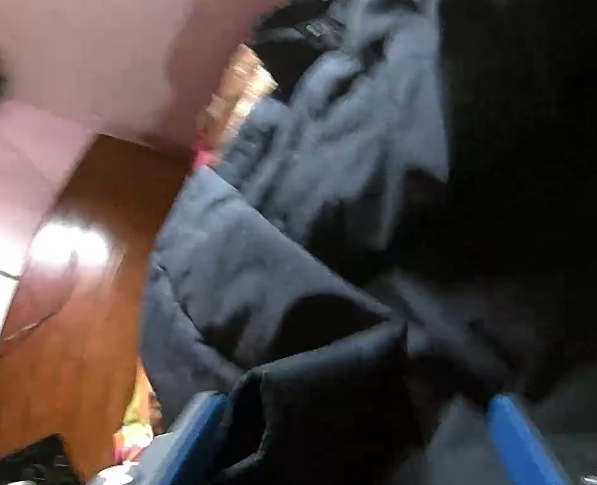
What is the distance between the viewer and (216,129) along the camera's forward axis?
3.049ft

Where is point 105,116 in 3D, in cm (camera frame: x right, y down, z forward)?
(-80.5, -53.4, 140.3)

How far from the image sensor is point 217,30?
113.4 centimetres

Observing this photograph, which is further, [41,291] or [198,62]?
[198,62]

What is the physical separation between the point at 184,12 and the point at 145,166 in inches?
24.44

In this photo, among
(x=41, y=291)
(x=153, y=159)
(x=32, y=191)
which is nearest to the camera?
(x=41, y=291)

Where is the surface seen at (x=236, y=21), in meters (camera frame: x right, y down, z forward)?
(-0.223, -0.721, 1.105)

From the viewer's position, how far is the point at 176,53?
1202mm

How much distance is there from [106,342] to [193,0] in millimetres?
1079

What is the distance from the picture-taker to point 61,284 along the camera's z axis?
1044 millimetres

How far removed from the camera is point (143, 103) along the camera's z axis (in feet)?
4.47

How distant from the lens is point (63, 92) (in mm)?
1304

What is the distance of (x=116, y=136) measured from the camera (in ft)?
4.86

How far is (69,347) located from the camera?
3.127ft

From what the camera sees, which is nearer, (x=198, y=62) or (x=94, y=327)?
(x=94, y=327)

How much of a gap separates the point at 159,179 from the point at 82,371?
2.582 feet

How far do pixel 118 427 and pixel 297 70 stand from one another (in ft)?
3.23
